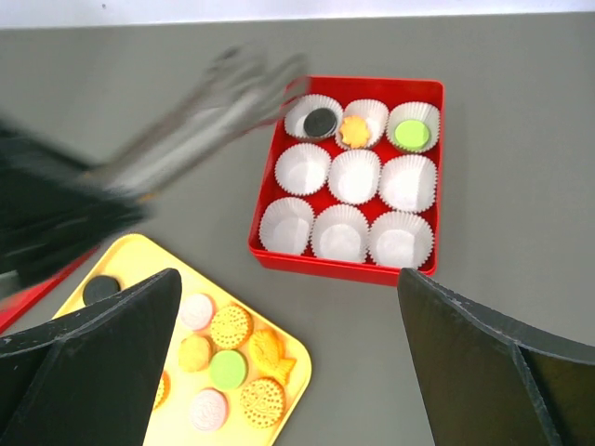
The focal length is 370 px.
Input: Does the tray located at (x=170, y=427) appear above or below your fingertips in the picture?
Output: In the picture, the tray located at (x=170, y=427) is below the fingertips.
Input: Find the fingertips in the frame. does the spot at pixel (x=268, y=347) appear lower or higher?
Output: In the frame, the spot at pixel (x=268, y=347) appears lower than the fingertips.
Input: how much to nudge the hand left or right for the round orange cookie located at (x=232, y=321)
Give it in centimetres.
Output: Roughly 6.9 centimetres left for the round orange cookie located at (x=232, y=321).
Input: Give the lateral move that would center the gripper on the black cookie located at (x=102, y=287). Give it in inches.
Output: 9.5 inches left or so.
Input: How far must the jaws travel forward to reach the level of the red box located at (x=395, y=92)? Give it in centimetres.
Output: Approximately 36.1 centimetres.
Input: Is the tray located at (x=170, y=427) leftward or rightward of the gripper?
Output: I'm going with left.
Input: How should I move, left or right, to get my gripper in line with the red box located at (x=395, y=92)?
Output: Right for the red box located at (x=395, y=92).
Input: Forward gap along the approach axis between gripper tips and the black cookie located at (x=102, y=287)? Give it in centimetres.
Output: 15.3 centimetres more.
